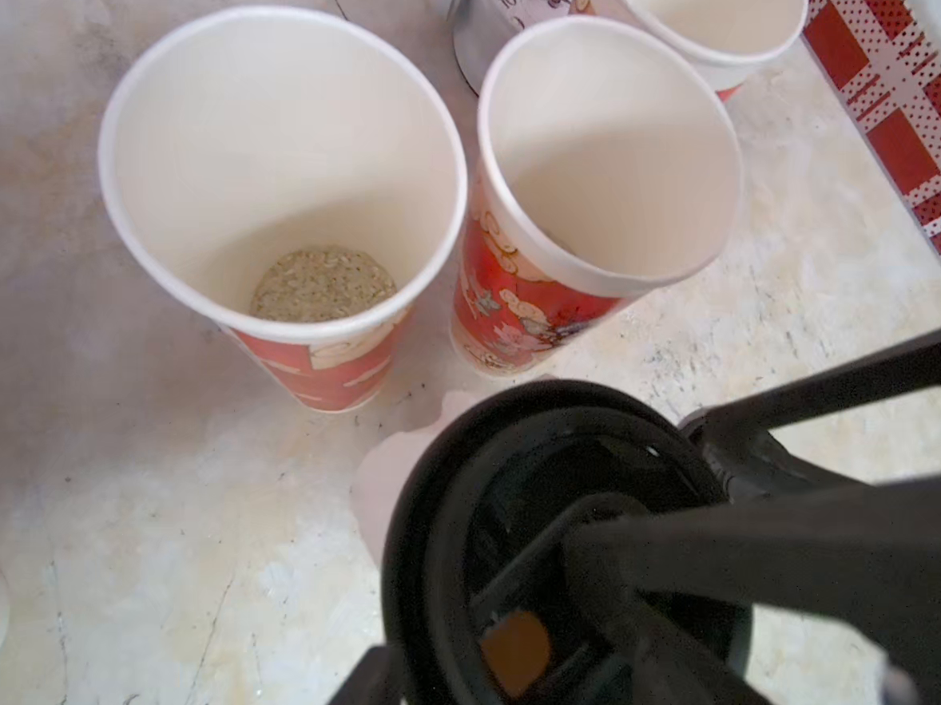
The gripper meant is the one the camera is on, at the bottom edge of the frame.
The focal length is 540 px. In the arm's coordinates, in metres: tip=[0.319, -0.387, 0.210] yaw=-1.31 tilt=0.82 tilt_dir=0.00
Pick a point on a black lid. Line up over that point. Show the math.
Black lid: at (451, 558)
Spot straight below the gripper: (504, 665)
Gap right in the picture ≈ -0.011 m
Gap up in the picture ≈ 0.018 m
Picture right, in the arm's axes = (cos(yaw), sin(yaw)) = (cos(-1.31), sin(-1.31)) = (0.258, -0.966)
Picture up, in the arm's axes = (-sin(yaw), cos(yaw)) = (0.966, 0.258)
Move = gap right × picture right + gap up × picture up = -0.011 × (0.258, -0.966) + 0.018 × (0.966, 0.258) = (0.015, 0.015) m
Target = tip + move = (0.319, -0.387) + (0.015, 0.015) = (0.334, -0.372) m
Distance to move = √(0.015² + 0.015²) = 0.021 m
Lined up already (within 0.02 m)? 0.021 ≥ 0.02, so no
